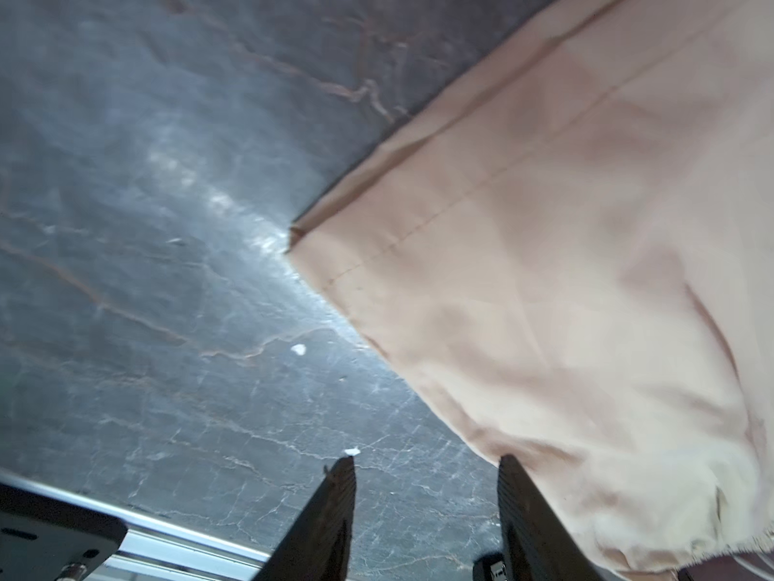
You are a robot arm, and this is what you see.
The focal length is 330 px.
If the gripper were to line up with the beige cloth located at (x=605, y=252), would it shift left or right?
right
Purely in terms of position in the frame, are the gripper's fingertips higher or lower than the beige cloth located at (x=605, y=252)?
lower
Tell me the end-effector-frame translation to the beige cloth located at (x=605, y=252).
right: 8.8 centimeters, up: 3.2 centimeters, forward: 8.5 centimeters
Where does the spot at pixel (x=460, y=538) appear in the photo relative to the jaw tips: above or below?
below
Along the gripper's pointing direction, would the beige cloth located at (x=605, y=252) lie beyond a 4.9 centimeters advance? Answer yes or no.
yes
